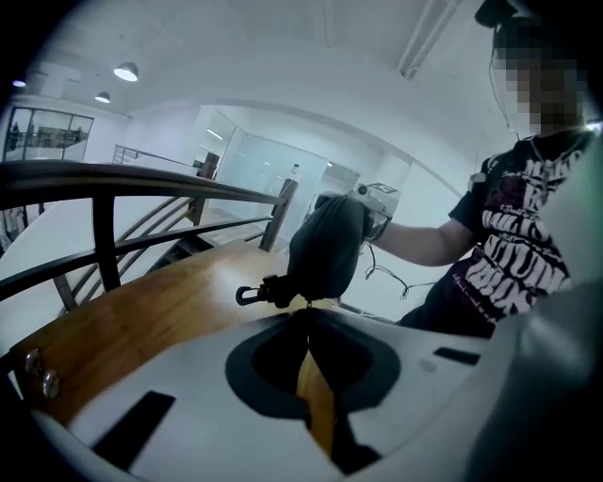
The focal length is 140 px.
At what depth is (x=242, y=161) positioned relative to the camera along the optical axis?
351.6cm

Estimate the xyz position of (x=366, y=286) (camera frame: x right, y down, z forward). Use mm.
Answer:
(847, 655, 1814)

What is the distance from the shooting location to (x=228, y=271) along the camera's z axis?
50.6cm

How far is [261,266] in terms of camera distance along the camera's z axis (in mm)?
648

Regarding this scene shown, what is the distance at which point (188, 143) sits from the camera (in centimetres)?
208.5

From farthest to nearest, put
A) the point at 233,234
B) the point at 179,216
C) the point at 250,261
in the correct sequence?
the point at 233,234
the point at 179,216
the point at 250,261

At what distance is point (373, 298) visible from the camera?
5.952 feet

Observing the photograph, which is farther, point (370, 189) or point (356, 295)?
point (356, 295)

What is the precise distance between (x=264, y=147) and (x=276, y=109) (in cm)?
207.9

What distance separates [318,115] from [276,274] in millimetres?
1881

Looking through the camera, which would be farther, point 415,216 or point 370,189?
point 415,216

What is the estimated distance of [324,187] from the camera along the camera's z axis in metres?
3.541

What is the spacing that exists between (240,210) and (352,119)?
3.436 m

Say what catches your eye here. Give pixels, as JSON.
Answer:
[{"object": "case", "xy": [324, 246]}, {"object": "black clip", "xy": [252, 294]}]

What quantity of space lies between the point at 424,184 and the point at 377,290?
1.548 metres

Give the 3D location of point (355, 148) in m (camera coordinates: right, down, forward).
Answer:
(1.254, -2.237, 3.028)

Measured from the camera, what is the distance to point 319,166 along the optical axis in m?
3.333

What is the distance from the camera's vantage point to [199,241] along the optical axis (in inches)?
78.38
